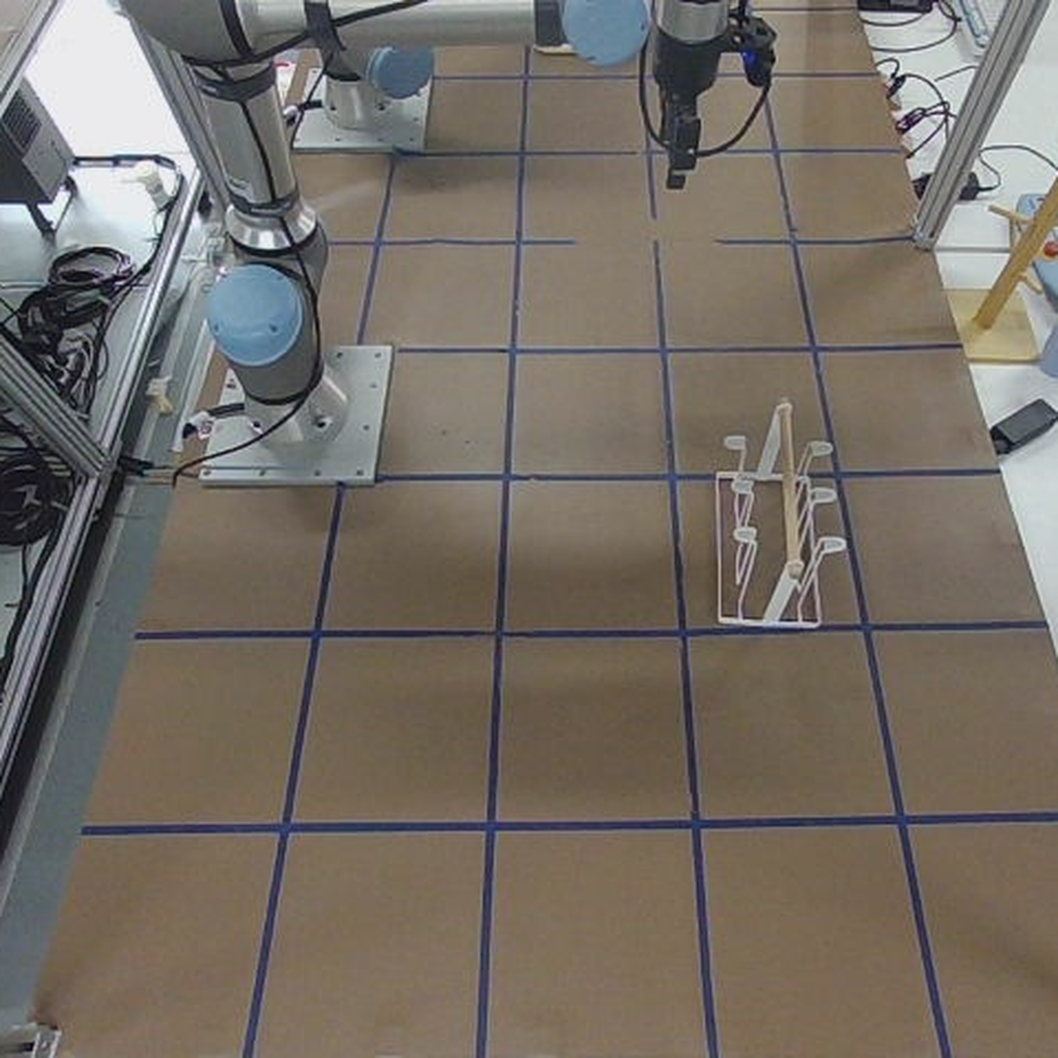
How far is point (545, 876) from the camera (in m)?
0.919
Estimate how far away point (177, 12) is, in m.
0.693
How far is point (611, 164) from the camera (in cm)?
151.8
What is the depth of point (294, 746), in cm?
99.2
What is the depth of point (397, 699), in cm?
102.2
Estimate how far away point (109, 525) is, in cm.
205.7
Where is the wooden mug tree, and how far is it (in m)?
(995, 322), 1.397 m
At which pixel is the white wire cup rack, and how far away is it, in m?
(770, 552), 1.109 m
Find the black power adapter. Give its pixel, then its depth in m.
(1037, 415), 1.294 m
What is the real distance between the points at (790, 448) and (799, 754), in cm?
37.1
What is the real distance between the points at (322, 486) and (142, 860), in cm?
51.9
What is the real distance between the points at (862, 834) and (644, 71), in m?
0.883
